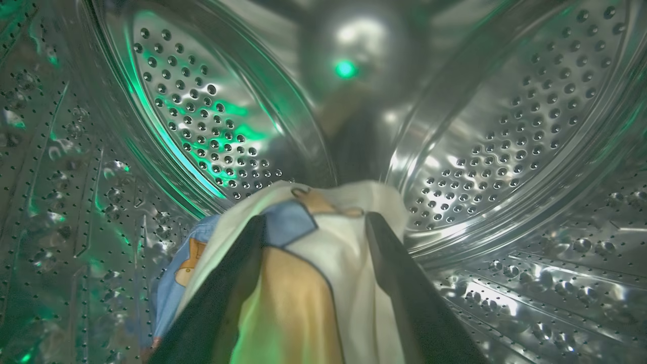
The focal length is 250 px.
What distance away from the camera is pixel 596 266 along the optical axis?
0.18 metres

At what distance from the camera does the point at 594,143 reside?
19.3 cm
